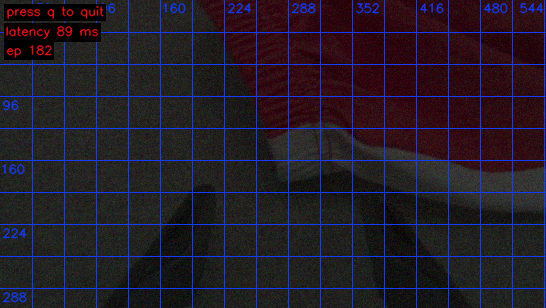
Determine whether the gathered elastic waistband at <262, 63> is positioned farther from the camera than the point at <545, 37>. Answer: No
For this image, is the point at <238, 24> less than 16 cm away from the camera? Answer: Yes
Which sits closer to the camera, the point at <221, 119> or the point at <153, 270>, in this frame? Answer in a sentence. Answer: Measured from the camera, the closer of the point at <221, 119> and the point at <153, 270> is the point at <153, 270>.
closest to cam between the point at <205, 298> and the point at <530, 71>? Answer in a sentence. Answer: When the point at <205, 298> and the point at <530, 71> are compared by distance to the camera, the closer is the point at <205, 298>.
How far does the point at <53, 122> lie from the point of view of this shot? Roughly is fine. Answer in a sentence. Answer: Judging by eye, the point at <53, 122> is 12 cm from the camera.
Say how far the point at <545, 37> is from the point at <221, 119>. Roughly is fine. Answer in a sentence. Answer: The Euclidean distance from the point at <545, 37> to the point at <221, 119> measures 12 cm.
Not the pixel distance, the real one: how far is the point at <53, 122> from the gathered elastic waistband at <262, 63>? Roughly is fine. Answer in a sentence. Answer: The direct distance between the point at <53, 122> and the gathered elastic waistband at <262, 63> works out to 7 cm.
